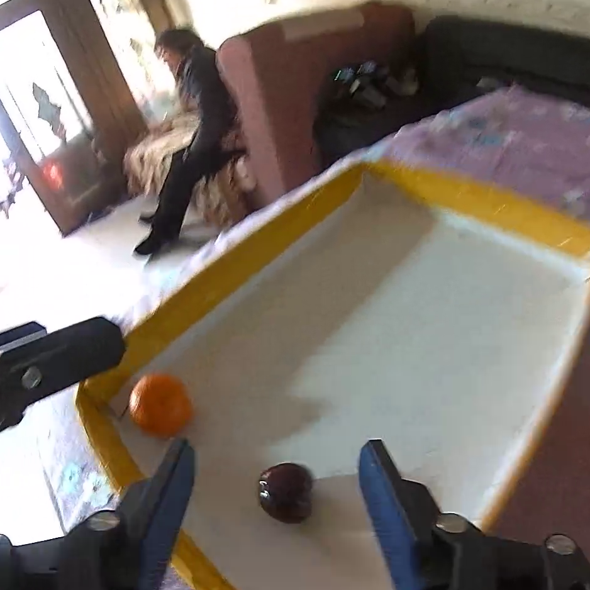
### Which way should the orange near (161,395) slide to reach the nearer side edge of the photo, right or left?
Left

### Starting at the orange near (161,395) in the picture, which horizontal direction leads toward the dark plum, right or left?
Right

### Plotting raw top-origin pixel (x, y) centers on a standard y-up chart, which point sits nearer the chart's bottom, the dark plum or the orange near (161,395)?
The orange

